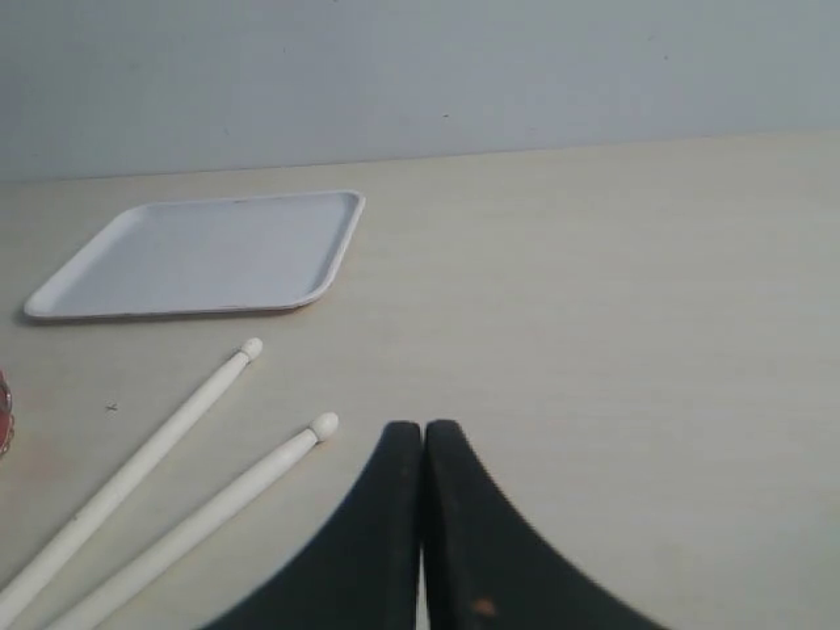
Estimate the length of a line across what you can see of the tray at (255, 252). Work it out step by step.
Physical size ≈ 26.5 cm
Edge pixels: (63, 267), (346, 247)
Size in pixels = √((346 − 63)² + (267 − 247)²) = 284 px
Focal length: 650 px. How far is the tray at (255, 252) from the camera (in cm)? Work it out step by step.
Depth = focal length × physical size / size in pixels = 650 × 26.5 / 284 = 60.7 cm
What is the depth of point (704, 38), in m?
0.596
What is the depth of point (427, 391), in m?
0.399
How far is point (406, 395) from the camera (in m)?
0.399
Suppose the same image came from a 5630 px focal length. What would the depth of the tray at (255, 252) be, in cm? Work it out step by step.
Depth = focal length × physical size / size in pixels = 5630 × 26.5 / 284 = 525.3 cm
